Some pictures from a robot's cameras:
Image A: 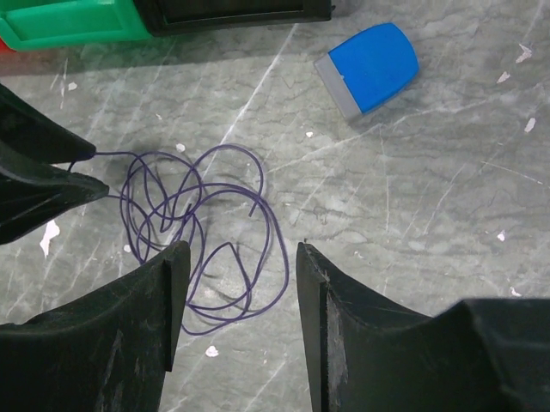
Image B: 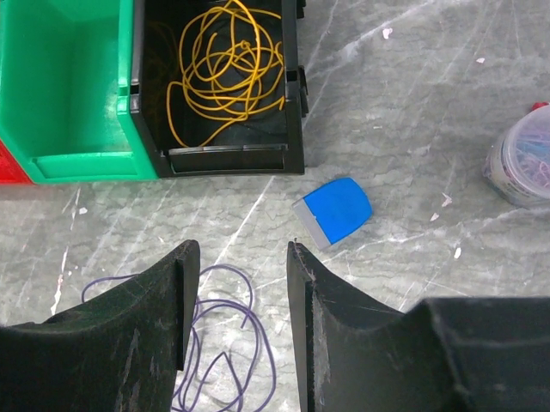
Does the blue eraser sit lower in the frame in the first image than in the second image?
No.
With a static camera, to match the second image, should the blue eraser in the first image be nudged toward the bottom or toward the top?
Toward the bottom.
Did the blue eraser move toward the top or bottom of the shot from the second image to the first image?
Top.
